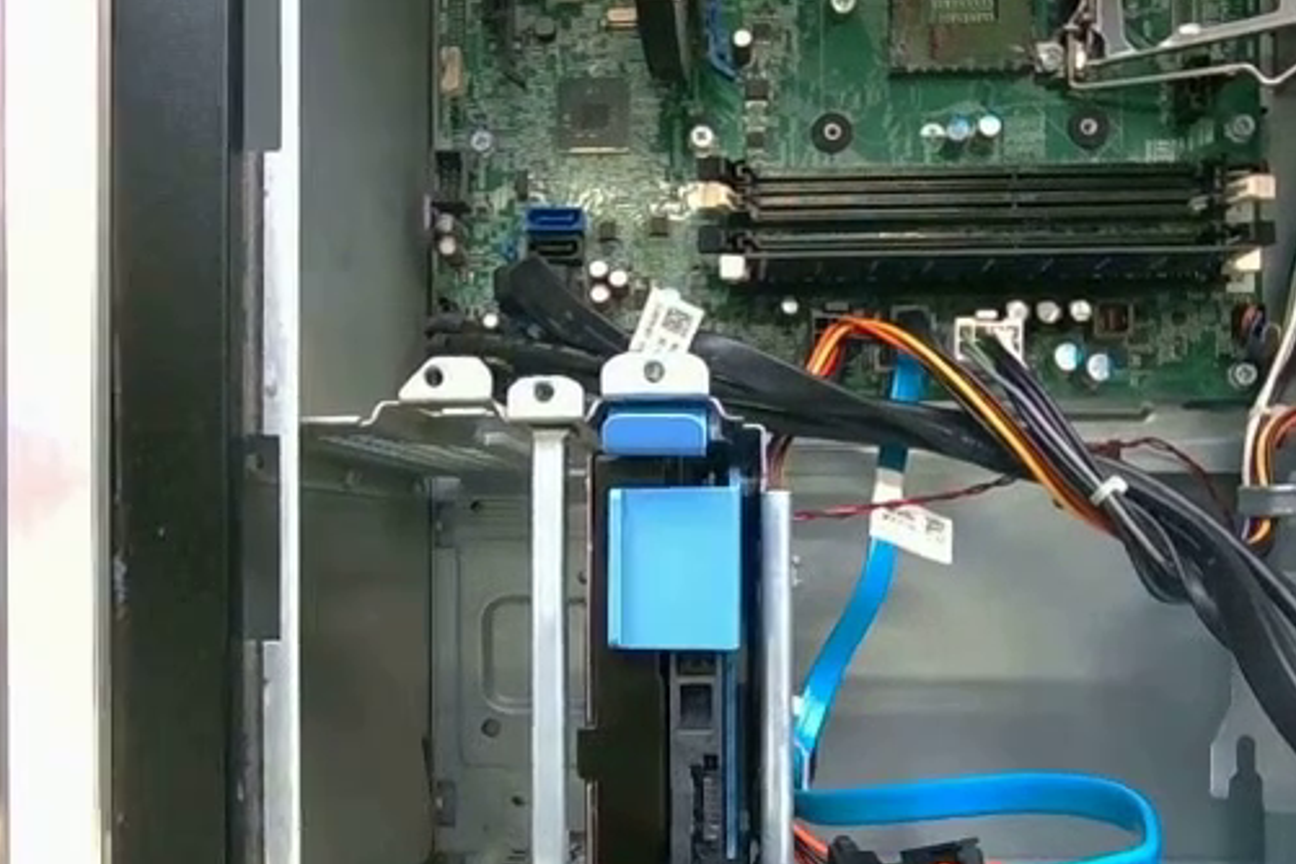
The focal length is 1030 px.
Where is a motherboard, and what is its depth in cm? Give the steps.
Position in the image: (792, 112)
Edges: (435, 151), (1263, 151)
Size in pixels = 1263 - 435 = 828 px
Actual size ≈ 24.2 cm
Distance = focal length × actual size / size in pixels = 1030 × 24.2 / 828 = 30.1 cm
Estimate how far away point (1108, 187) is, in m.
0.29
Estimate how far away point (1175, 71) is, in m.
0.29
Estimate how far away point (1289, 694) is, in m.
0.20
